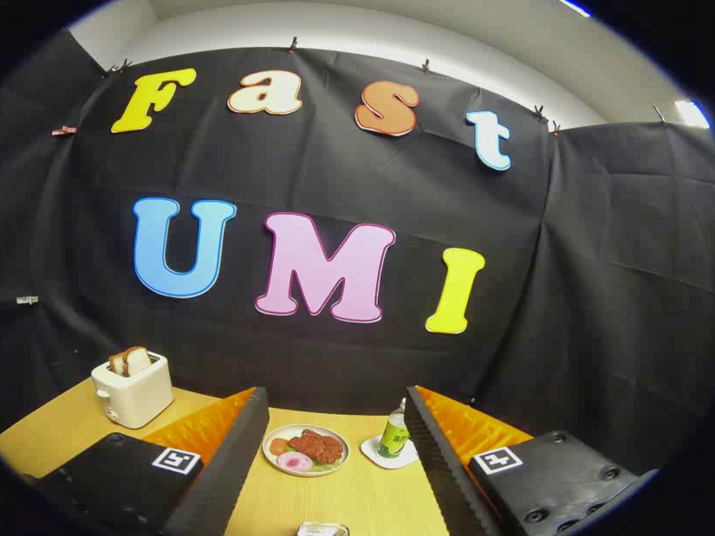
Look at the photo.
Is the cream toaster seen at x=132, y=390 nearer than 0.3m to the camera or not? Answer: no
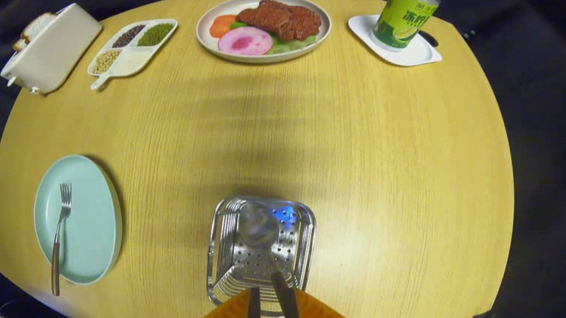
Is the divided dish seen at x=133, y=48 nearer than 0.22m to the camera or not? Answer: no
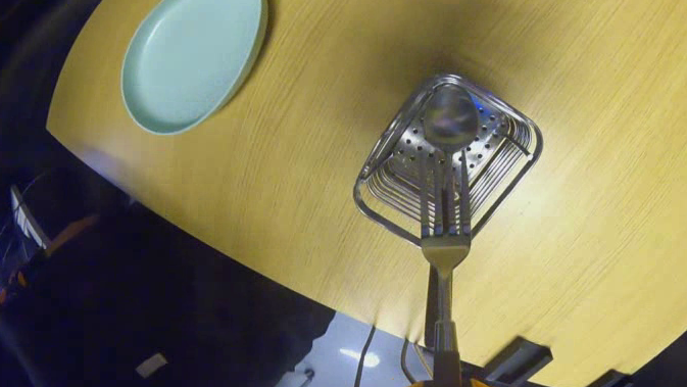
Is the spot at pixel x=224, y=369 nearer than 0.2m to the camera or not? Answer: no
